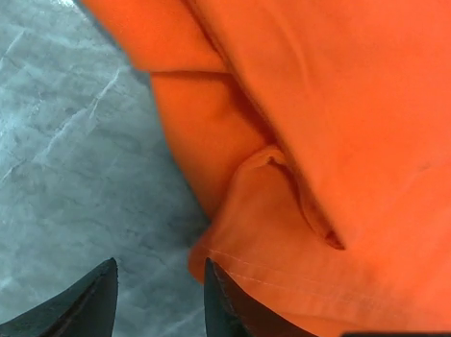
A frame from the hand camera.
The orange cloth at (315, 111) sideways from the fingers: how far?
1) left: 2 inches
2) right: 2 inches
2
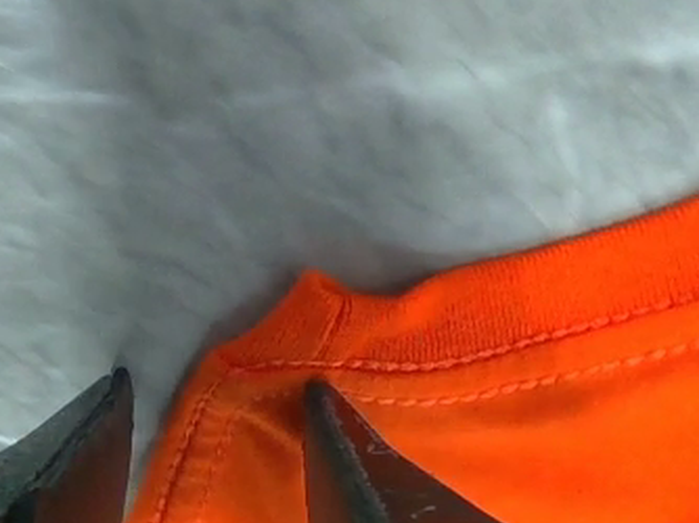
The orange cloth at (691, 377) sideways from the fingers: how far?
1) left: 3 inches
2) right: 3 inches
2
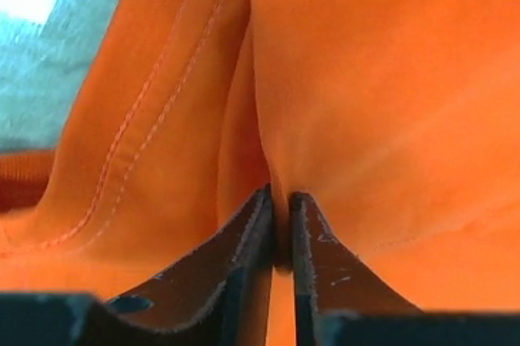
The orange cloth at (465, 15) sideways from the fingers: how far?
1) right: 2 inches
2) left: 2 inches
1
